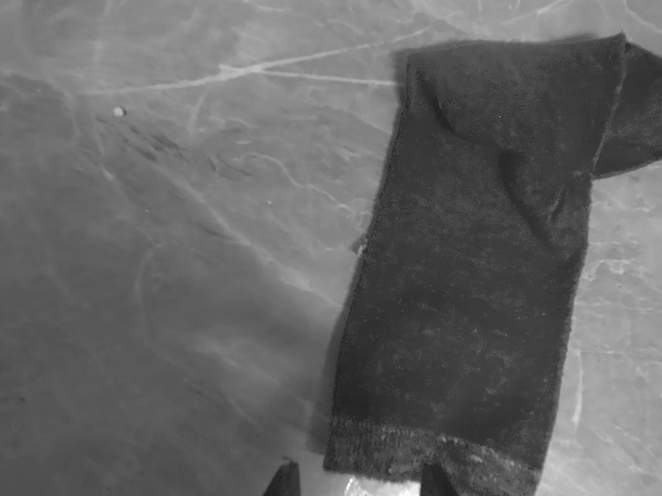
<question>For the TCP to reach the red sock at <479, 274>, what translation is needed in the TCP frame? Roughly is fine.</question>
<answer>Right: 0.04 metres, then up: 0.02 metres, then forward: 0.06 metres.</answer>
